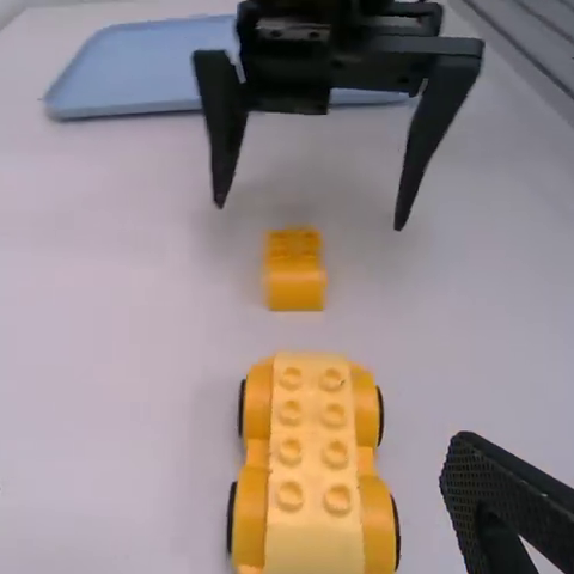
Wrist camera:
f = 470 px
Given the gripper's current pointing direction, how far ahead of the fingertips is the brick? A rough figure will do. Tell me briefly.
About 6 in.
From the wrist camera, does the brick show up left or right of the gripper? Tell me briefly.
Right, judging by the image.
